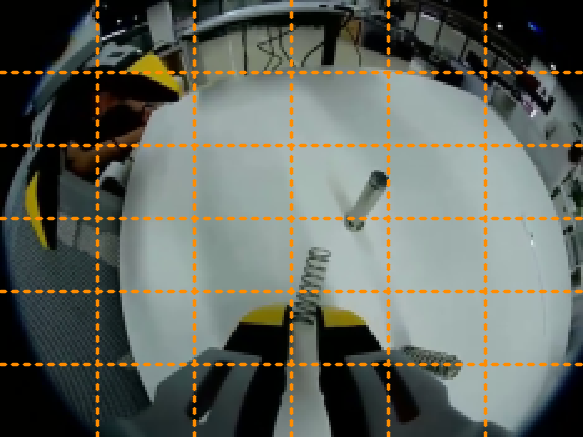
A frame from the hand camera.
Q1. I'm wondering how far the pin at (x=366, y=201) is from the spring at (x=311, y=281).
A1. about 66mm

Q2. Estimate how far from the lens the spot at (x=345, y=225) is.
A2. about 151mm

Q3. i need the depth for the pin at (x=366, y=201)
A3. about 115mm

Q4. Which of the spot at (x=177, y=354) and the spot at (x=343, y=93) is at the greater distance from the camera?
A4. the spot at (x=343, y=93)

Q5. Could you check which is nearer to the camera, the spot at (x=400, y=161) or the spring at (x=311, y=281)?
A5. the spring at (x=311, y=281)

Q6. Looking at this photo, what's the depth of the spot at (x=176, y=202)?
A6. about 159mm

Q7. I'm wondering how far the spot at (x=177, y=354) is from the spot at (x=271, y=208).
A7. about 147mm

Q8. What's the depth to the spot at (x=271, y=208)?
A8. about 157mm

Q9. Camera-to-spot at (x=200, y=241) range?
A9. about 143mm

